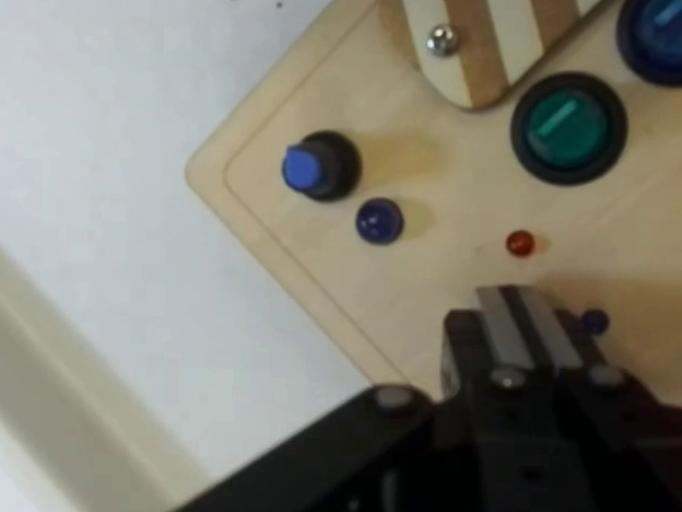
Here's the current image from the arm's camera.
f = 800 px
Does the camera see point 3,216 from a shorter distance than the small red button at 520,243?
nope
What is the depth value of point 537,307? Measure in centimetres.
15.8 cm or so.
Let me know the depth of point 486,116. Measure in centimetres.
The camera is 16.4 cm from point 486,116.
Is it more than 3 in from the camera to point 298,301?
yep
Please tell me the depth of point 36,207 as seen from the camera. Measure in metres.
I'd estimate 0.239 m.
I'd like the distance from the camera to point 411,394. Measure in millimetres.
The camera is 123 mm from point 411,394.
